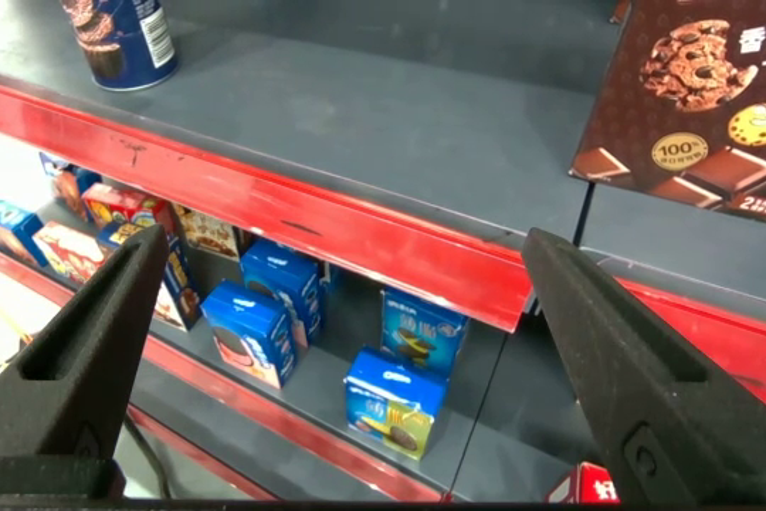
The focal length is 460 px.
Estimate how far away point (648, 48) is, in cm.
18.9
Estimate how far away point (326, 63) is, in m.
0.360
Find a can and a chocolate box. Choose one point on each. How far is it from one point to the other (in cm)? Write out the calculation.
Can: at (121, 26), depth ≈ 31.8 cm
Chocolate box: at (675, 146), depth ≈ 20.8 cm
Gap in the image plane ≈ 31.8 cm
Depth gap = 31.8 - 20.8 = 11.0 cm
Distance = √(gap in the image plane² + depth gap²) = √(31.8² + 11.0²) = 33.6 cm
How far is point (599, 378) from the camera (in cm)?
9.0
